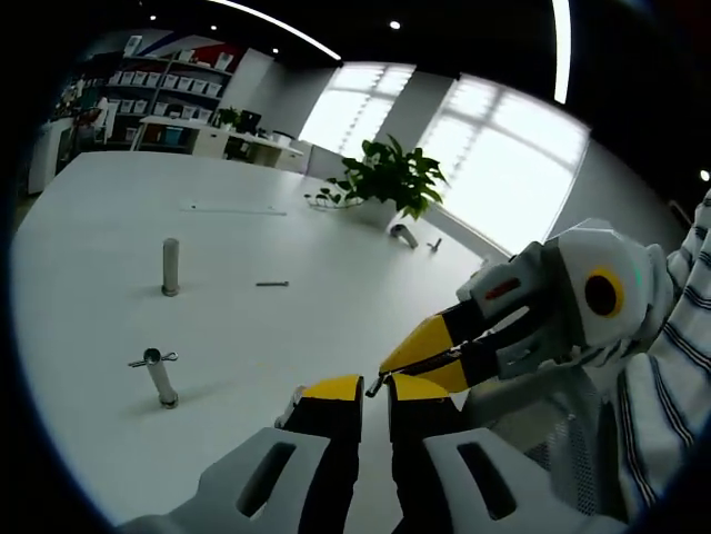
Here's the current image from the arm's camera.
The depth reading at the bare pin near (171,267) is 18.7 cm.
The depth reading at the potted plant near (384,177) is 82.4 cm.
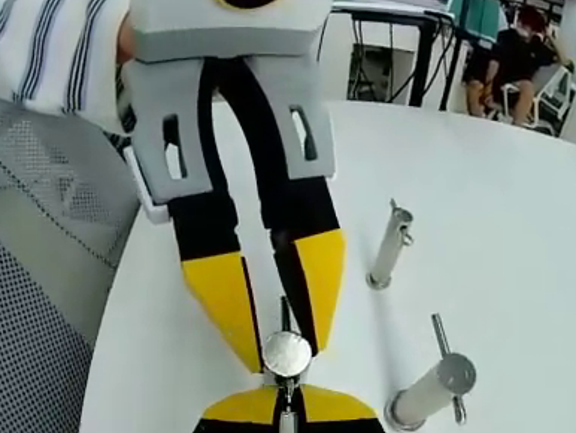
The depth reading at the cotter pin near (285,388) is 10.9 cm.
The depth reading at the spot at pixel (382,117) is 45.0 cm.
